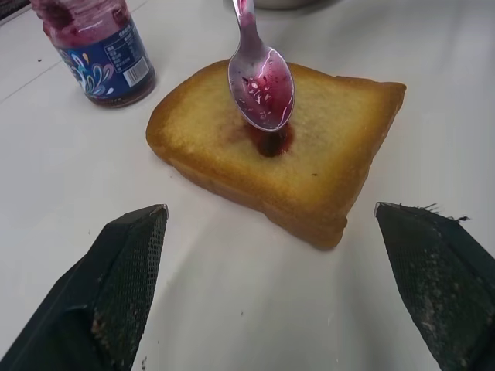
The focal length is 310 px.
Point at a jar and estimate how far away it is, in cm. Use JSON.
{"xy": [93, 34], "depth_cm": 18.9}
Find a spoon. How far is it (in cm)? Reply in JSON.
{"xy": [260, 76], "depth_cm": 13.3}
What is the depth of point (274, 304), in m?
0.131
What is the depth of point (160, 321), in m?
0.133
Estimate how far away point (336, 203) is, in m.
0.136
